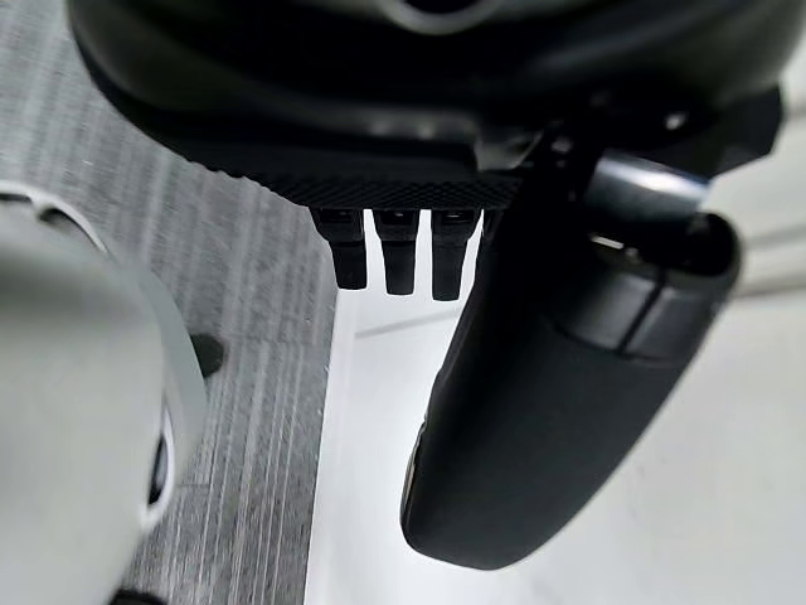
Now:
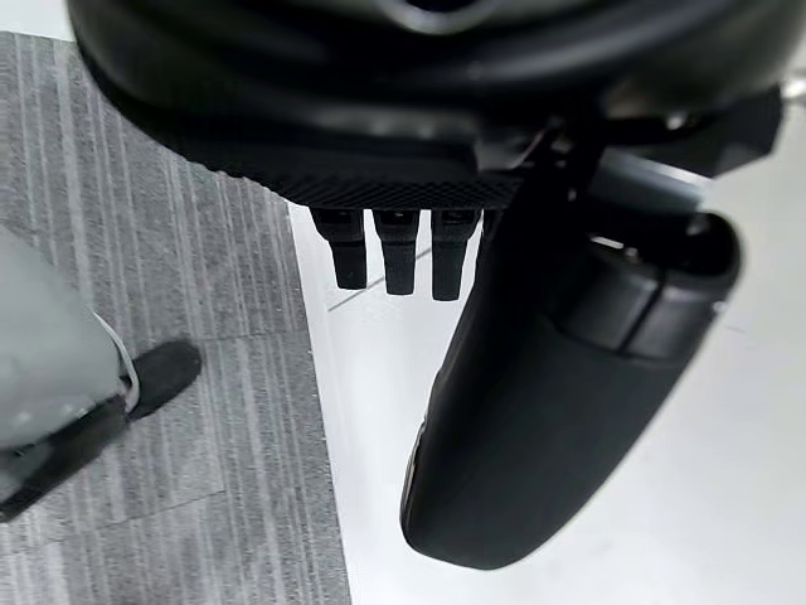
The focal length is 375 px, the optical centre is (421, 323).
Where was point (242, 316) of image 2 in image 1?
[273, 321]
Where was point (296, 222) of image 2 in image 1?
hidden
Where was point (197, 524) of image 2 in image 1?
[172, 512]
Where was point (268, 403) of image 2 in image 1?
[274, 409]
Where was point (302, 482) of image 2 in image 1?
[284, 495]
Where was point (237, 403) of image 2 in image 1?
[244, 402]
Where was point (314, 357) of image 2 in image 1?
[329, 375]
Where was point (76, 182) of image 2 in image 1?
[164, 167]
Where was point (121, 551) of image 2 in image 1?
hidden
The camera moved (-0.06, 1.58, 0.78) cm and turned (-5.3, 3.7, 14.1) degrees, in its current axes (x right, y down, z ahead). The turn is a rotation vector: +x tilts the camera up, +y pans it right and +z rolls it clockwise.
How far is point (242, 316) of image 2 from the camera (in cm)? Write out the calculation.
Same point in image 1: (273, 321)
Lens distortion: small
Corrected for the turn = (273, 321) rotated by (5.3, -3.7, -14.1) degrees = (244, 326)
Shift in y = 326 - 316 = 10 px
Pixels from centre = 326 - 323 = 3 px
Depth = (focal length * move down - pixels from centre * move ahead) / shift = (375 * 1.58 - 3 * 0.78) / 10 = (592.5 - 2.34) / 10 = 590.16 / 10 = 59.0 cm
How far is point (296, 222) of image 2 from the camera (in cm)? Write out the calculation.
Same point in image 1: hidden, so can't triangulate
Depth by eye: about 62.5 cm
